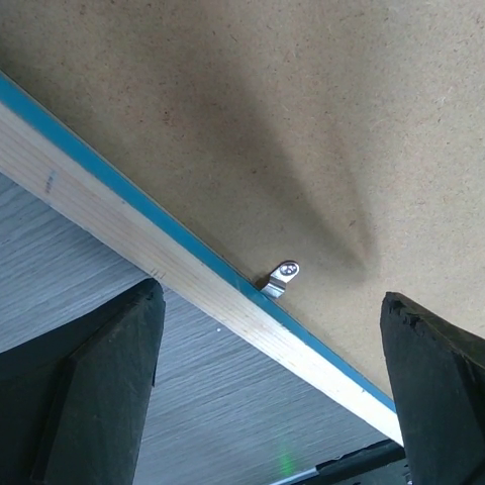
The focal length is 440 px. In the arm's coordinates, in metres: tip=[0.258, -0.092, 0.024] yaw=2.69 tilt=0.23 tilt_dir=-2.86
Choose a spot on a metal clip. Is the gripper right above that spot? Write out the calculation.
Metal clip: pixel (287, 270)
Where the gripper would land: (268, 274)
Gap right in the image ≈ 0.006 m
Gap up in the image ≈ 0.001 m
Image right, in the arm's axes = (cos(yaw), sin(yaw)) = (cos(2.69), sin(2.69)) = (-0.900, 0.436)
Image up, in the arm's axes = (-sin(yaw), cos(yaw)) = (-0.436, -0.900)
Move = gap right · image right + gap up · image up = 0.006 · (-0.900, 0.436) + 0.001 · (-0.436, -0.900) = (-0.006, 0.002) m
Target = tip + move = (0.258, -0.092) + (-0.006, 0.002) = (0.252, -0.090) m
Distance to move = √((-0.006)² + 0.002²) = 0.006 m
Lined up (within 0.02 m)? 0.006 < 0.02, so yes
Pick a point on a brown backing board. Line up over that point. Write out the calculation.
Brown backing board: pixel (451, 149)
Where the gripper would land: (268, 274)
Gap right in the image ≈ 0.056 m
Gap up in the image ≈ 0.047 m
Image right, in the arm's axes = (cos(yaw), sin(yaw)) = (cos(2.69), sin(2.69)) = (-0.900, 0.436)
Image up, in the arm's axes = (-sin(yaw), cos(yaw)) = (-0.436, -0.900)
Move = gap right · image right + gap up · image up = 0.056 · (-0.900, 0.436) + 0.047 · (-0.436, -0.900) = (-0.071, -0.018) m
Target = tip + move = (0.258, -0.092) + (-0.071, -0.018) = (0.187, -0.110) m
Distance to move = √((-0.071)² + (-0.018)²) = 0.073 m
Lined up already (within 0.02 m)? 0.073 ≥ 0.02, so no
